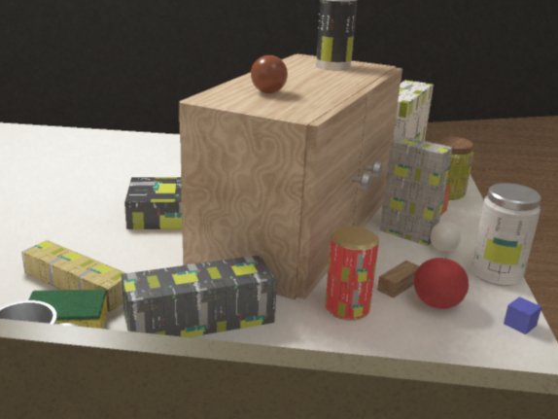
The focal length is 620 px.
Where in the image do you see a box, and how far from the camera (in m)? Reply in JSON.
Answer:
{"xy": [73, 271], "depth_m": 0.901}

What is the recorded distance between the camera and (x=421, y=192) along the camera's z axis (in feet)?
3.553

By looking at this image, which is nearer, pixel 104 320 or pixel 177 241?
pixel 104 320

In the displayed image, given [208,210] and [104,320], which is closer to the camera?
[104,320]

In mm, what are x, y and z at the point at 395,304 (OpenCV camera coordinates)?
(173, 142, 937)

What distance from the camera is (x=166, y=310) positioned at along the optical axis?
0.806 meters

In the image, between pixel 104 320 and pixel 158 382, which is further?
pixel 104 320

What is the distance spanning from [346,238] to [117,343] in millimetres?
489

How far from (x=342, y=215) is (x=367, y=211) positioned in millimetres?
159

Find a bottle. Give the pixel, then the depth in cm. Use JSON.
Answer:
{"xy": [337, 15], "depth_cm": 107.8}

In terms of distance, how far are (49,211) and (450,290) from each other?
741 mm

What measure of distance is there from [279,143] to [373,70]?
0.371 m

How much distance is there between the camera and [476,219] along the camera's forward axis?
4.013 feet

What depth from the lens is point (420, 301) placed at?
0.948 meters

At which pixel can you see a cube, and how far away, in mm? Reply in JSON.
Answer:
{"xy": [522, 315], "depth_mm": 880}

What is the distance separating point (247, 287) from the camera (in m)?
0.836

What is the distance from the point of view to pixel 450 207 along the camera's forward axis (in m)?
1.267

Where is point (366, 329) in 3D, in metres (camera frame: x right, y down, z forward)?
(0.122, 0.167, 0.877)

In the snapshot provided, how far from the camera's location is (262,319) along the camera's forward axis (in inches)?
34.18

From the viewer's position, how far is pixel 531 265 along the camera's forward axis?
8.883 ft
